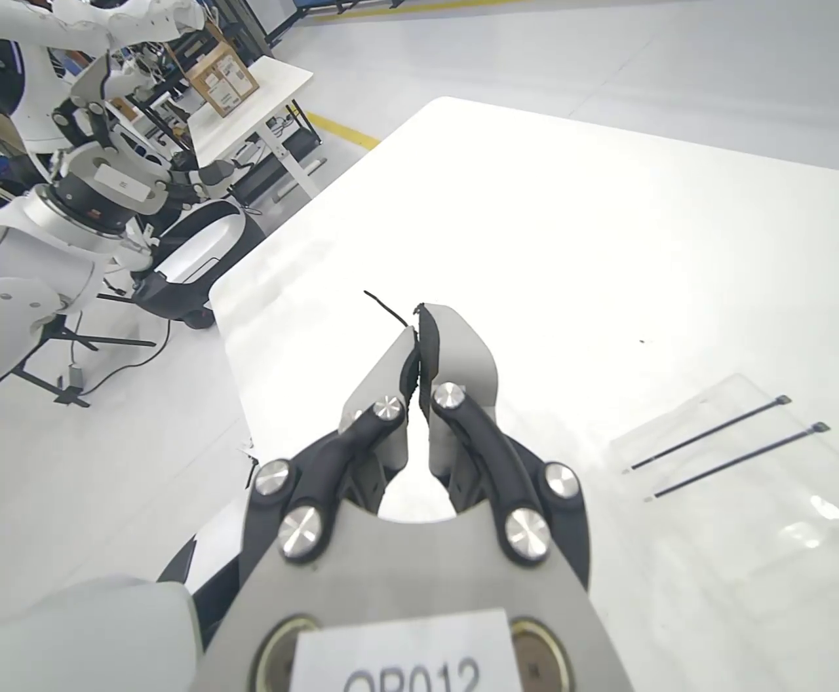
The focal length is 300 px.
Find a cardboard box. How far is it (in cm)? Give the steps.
Pixel: (219, 75)
Edges: (194, 87), (235, 53)
Span in pixels = √((235 − 194)² + (87 − 53)²) = 53 px
True span ≈ 22.7 cm
Distance from the camera = focal length × true span ÷ span in pixels = 300 × 22.7 ÷ 53 = 128.5 cm
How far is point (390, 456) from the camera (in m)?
0.088
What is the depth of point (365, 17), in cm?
297.4
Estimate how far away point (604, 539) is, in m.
0.200
